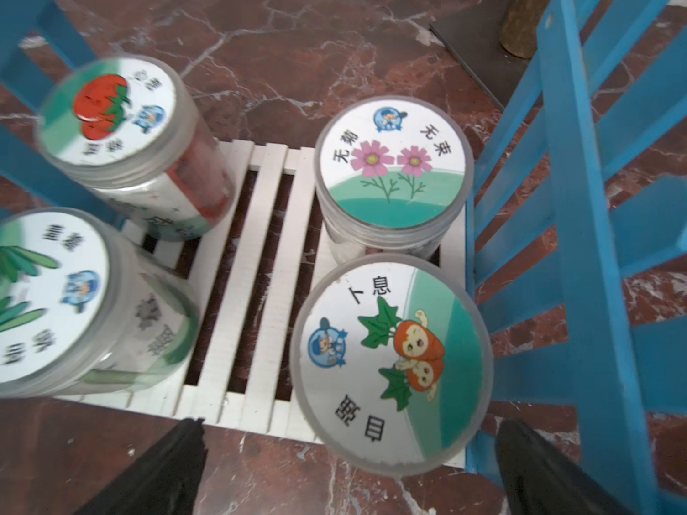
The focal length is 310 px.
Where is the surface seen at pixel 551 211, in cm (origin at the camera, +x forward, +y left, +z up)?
(13.6, -9.3, 1.9)

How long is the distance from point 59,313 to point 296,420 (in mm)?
136

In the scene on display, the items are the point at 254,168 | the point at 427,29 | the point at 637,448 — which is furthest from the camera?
the point at 427,29

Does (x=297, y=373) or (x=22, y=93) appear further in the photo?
(x=22, y=93)

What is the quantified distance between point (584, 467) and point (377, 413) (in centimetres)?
6.6

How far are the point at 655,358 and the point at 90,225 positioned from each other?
0.733 feet

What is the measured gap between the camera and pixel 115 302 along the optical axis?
14.6 centimetres

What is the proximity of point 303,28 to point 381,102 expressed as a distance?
25.3 centimetres

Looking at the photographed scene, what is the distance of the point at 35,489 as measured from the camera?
0.208 meters

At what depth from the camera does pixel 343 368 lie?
126mm

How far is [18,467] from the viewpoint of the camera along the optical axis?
8.38 inches

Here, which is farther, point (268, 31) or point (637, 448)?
point (268, 31)

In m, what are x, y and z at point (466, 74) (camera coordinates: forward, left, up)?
(0.323, -0.131, 0.182)

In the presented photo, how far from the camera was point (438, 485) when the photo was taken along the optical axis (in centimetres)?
20.0

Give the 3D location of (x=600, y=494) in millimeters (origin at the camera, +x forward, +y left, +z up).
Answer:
(64, -54, -47)

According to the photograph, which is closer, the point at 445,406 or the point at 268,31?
the point at 445,406

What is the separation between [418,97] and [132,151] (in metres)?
0.260

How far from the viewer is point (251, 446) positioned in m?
0.211

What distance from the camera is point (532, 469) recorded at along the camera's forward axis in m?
0.078

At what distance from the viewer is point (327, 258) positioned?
23.6 cm

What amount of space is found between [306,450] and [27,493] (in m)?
0.185

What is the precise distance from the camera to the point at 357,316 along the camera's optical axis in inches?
5.26

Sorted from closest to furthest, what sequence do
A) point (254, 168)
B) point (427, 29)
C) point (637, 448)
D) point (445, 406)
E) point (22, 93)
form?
point (637, 448)
point (445, 406)
point (22, 93)
point (254, 168)
point (427, 29)
